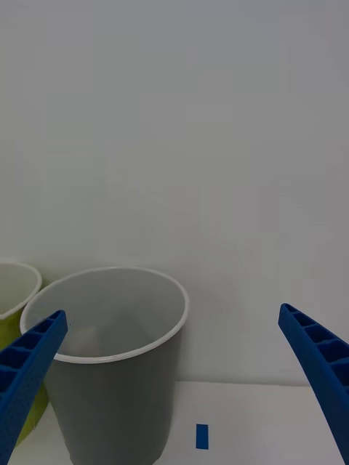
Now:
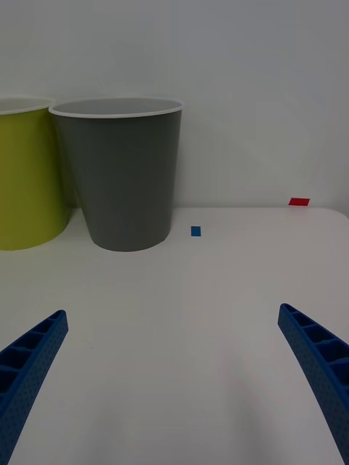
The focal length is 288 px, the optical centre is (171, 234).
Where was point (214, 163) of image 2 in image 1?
[224, 334]
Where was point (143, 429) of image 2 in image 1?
out of view
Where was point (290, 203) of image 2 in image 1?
hidden
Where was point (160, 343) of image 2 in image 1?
out of view
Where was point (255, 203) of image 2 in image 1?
[276, 376]
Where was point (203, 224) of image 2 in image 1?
[211, 418]
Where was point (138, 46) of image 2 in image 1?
[137, 221]
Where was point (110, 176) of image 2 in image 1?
[89, 411]
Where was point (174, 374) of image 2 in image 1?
out of view
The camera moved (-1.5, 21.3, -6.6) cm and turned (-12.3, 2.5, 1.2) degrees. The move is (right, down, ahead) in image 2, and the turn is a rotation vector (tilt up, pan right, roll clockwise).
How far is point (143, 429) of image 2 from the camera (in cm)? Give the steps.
Match in image 1: out of view, so can't triangulate
Depth ~ 26.2 cm
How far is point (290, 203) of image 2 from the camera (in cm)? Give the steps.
Match in image 1: hidden, so can't triangulate
Depth ~ 64.9 cm
